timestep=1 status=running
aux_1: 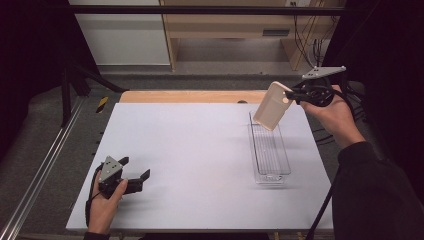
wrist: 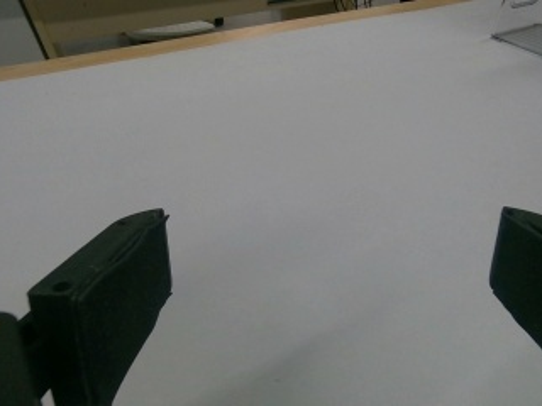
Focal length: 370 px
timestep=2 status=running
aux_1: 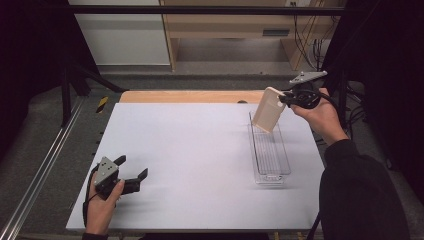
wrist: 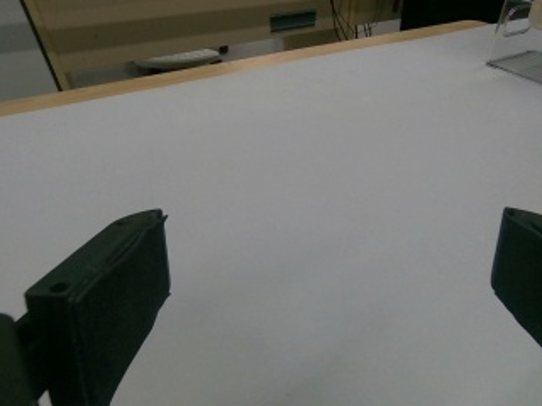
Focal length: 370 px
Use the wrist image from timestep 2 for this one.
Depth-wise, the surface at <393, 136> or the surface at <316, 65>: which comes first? The surface at <393, 136>
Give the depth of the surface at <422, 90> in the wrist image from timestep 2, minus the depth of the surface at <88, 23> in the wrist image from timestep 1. -87.1 cm
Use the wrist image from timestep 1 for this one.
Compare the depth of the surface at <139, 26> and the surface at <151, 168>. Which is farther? The surface at <139, 26>
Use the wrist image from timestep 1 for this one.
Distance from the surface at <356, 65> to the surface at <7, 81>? Approx. 31.3 cm
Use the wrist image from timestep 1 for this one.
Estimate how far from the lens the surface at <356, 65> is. Approx. 35.0 cm
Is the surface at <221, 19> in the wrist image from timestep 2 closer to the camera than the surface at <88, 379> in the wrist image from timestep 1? No
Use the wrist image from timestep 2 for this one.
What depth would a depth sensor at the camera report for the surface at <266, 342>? Approx. 16.4 cm
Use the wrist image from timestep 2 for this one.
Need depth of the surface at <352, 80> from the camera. Approx. 39.3 cm
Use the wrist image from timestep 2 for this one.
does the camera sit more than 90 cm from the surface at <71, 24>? Yes
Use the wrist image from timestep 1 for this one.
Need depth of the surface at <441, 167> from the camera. Approx. 23.2 cm
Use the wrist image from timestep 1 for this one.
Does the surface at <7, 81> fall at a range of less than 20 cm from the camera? No
